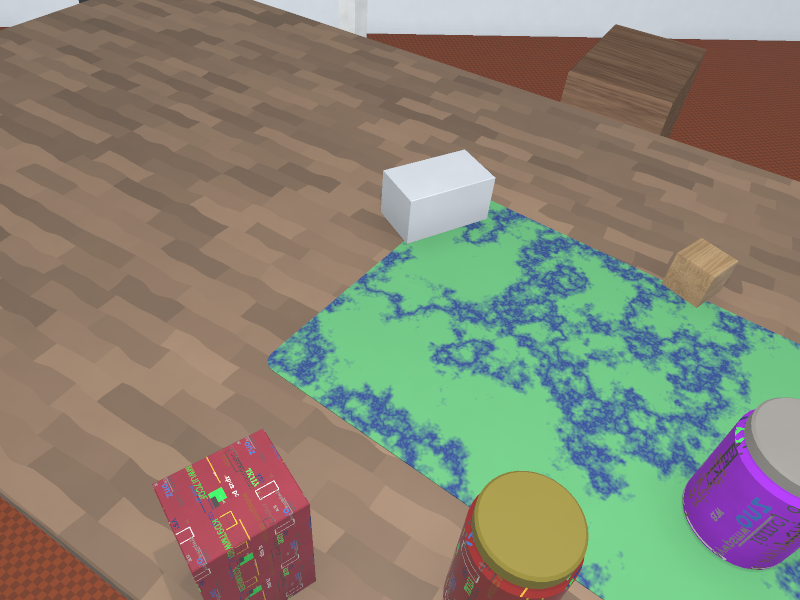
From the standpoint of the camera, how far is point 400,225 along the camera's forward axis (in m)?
0.755

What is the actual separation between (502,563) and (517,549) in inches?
0.50

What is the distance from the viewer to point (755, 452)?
0.440 meters

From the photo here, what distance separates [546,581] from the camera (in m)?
0.347

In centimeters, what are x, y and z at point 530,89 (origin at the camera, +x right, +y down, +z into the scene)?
(58.5, -94.4, 275.2)

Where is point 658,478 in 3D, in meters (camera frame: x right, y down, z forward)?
(0.233, 0.161, 0.554)

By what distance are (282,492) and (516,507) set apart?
0.145 meters

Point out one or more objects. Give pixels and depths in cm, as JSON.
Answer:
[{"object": "jar", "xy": [519, 542], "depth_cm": 36.0}, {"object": "block", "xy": [699, 272], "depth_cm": 69.0}]

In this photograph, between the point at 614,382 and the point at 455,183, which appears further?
the point at 455,183

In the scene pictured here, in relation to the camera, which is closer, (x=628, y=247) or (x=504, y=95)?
(x=628, y=247)

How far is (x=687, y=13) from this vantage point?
3181 mm

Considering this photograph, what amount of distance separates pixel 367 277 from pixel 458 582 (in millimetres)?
377

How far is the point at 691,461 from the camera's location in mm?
569

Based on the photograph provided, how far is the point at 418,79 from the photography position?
1066 millimetres

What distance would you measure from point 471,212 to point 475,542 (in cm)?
48.4

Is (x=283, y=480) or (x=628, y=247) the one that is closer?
(x=283, y=480)

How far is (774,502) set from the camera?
0.435 m

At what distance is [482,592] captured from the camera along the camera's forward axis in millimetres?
379
